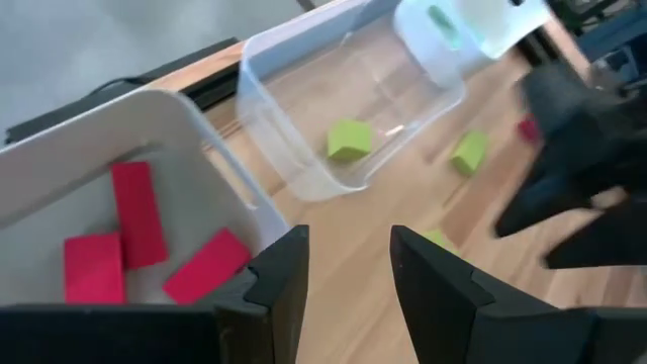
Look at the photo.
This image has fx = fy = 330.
> Suppose a depth sensor read the long red block at (93, 251) as exactly as far away as the yellow-green block at (468, 156), and the reading for the yellow-green block at (468, 156) was accurate. Was the reading for the long red block at (93, 251) too high or too low?
Too high
> Suppose a detector swapped the horizontal pixel positions of the long red block at (93, 251) and the yellow-green block at (468, 156), with x growing rightward. Would the x-value it gives the long red block at (93, 251) be too small or too large?
Too large
> If the image were mirrored left-to-right, which side would the yellow-green block at (468, 156) be on relative to the long red block at (93, 251), left or right?
Left
> If the gripper traveled in a straight line from the camera to each object, which trip would be shorter, the yellow-green block at (468, 156) or the long red block at (93, 251)?
The long red block
> Would panning the wrist camera slightly right bring the white bin at (149, 126) nearer the image centre?
No
